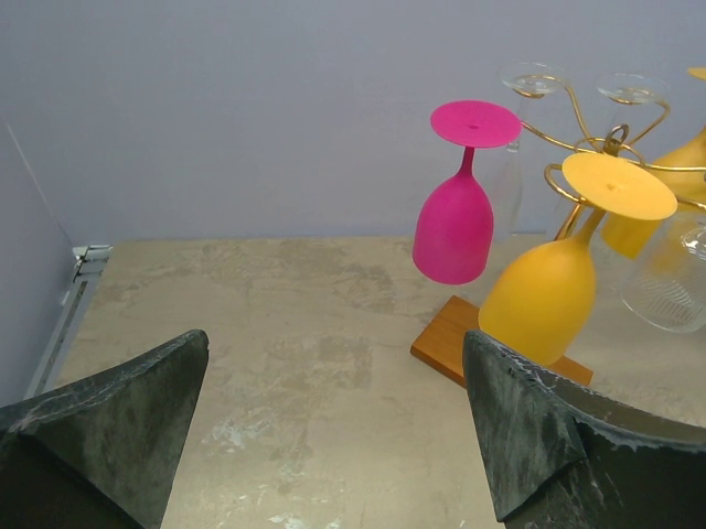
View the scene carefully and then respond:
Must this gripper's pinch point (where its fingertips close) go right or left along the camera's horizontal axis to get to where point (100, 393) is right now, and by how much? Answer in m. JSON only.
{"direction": "left", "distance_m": 0.045}

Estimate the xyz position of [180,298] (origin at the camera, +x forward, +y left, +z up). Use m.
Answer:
(0.626, 0.261, -0.044)

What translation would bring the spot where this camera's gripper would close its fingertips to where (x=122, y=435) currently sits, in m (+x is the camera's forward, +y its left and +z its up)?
(-0.055, 0.044, -0.012)

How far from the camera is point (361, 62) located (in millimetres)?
567

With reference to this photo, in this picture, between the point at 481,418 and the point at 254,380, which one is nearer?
the point at 481,418

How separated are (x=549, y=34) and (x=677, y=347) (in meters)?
0.487

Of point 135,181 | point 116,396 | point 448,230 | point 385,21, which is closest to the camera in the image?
point 116,396

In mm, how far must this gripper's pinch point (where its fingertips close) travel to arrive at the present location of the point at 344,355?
438

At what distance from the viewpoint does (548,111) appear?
2.163 feet

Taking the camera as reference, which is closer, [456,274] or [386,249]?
[456,274]

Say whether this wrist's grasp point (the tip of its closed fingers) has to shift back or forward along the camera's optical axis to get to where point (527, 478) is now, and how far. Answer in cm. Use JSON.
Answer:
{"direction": "back", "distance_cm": 5.5}

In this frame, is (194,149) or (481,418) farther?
(194,149)

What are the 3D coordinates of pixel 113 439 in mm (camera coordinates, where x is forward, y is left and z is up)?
(89, 52, -36)

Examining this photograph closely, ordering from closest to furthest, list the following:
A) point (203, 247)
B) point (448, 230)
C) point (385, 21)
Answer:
point (448, 230) < point (385, 21) < point (203, 247)

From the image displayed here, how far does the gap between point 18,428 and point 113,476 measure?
29mm

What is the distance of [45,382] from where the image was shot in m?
0.531

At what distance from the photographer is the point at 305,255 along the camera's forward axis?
71.2cm

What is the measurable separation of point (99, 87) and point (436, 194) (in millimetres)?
451

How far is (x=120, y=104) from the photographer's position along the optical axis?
1.827 feet

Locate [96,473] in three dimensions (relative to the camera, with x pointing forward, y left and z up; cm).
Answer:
(8.4, 5.2, -4.1)

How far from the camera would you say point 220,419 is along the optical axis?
501 mm

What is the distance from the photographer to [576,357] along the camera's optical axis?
1.974 feet

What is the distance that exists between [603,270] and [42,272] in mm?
889

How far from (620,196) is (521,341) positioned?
5.40 inches

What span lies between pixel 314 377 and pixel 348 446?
0.324ft

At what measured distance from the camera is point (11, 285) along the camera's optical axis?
54.0 cm

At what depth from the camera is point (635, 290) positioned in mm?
344
